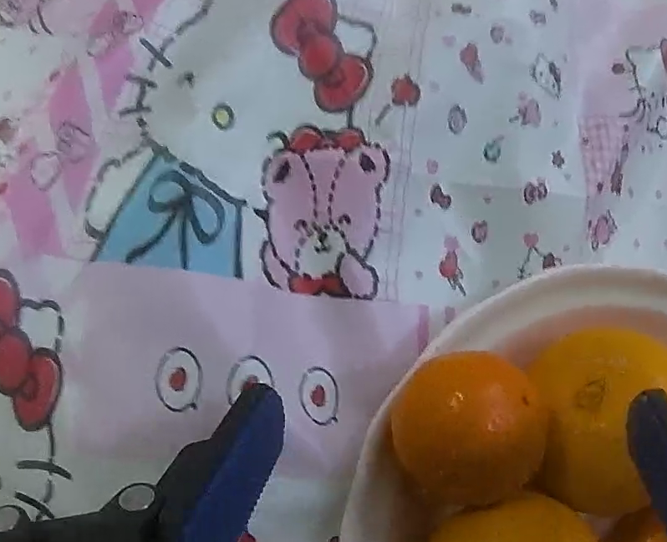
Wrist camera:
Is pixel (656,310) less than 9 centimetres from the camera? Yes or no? no
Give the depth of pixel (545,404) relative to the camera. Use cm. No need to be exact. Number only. 14
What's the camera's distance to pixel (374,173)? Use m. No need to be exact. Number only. 0.18
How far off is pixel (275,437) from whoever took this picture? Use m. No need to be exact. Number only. 0.12
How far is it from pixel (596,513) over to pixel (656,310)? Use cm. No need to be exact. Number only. 8
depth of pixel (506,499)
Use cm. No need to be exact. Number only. 12
